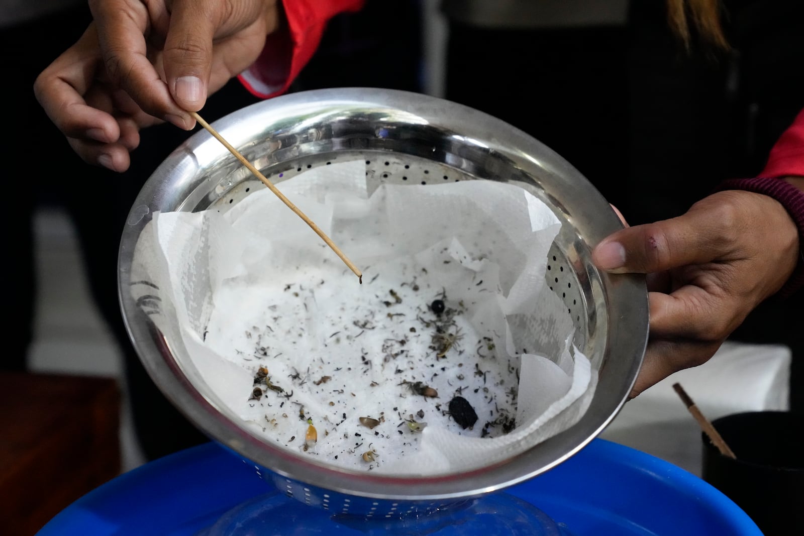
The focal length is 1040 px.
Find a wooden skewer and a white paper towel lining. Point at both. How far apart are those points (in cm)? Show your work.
Wooden skewer: at (280, 195), depth ≈ 47.1 cm
White paper towel lining: at (376, 322), depth ≈ 50.9 cm
Gap in the image plane ≈ 7.4 cm
Depth gap = 50.9 - 47.1 = 3.8 cm
Distance = √(gap in the image plane² + depth gap²) = √(7.4² + 3.8²) = 8.3 cm
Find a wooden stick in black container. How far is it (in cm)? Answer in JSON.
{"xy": [704, 423], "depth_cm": 53.2}
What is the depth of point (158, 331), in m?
0.40
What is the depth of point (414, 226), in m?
0.52
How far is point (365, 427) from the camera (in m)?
0.46
